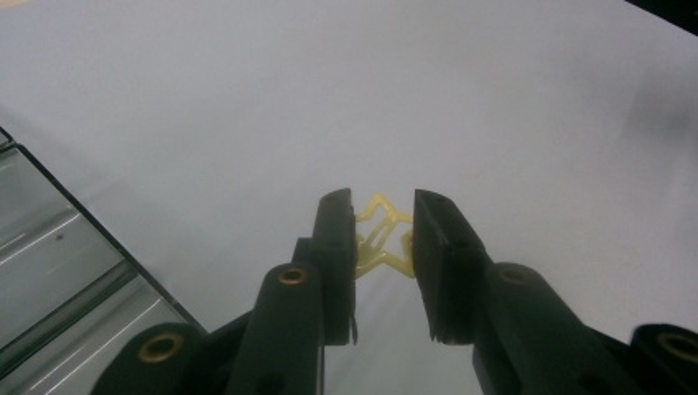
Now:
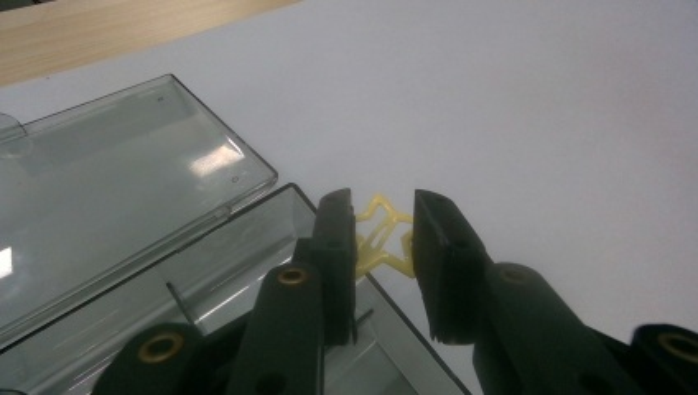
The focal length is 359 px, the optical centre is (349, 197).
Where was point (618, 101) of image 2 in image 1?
[447, 43]
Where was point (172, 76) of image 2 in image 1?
out of view
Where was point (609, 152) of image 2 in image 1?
[433, 89]
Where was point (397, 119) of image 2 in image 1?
[207, 82]
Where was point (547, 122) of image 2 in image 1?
[371, 69]
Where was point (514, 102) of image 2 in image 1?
[338, 54]
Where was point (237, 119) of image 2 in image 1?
[18, 100]
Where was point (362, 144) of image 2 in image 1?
[165, 110]
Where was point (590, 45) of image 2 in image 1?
out of view
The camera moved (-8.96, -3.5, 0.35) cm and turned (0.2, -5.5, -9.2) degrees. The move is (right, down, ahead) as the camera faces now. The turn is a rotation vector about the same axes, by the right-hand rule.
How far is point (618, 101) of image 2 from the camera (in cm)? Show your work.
Same point in image 1: (447, 43)
Lens distortion: small
With the camera's turn undone = (447, 43) rotated by (-0.2, 5.5, 9.2) degrees = (509, 60)
Parallax in x = 509 − 618 = -109 px
Pixels from centre = 509 − 349 = 160 px
Depth = (focal length × move right − pixels from centre × move ahead) ÷ parallax = (359 × (-8.96) − 160 × 0.35) ÷ (-109) = (-3216.64 − 56) ÷ (-109) = -3272.64 ÷ (-109) = 30.0 cm
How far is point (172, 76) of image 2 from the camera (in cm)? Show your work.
Same point in image 1: out of view, so can't triangulate
Depth by eye ≈ 22.1 cm
